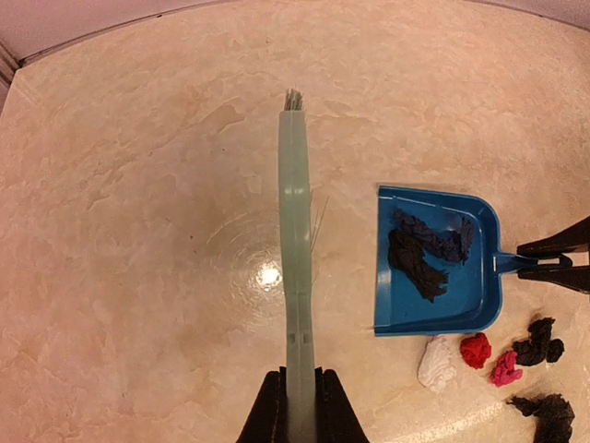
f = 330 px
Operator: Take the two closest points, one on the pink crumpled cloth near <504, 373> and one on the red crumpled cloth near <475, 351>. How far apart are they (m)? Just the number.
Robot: 0.013
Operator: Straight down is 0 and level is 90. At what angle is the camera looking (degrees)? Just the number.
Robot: 16
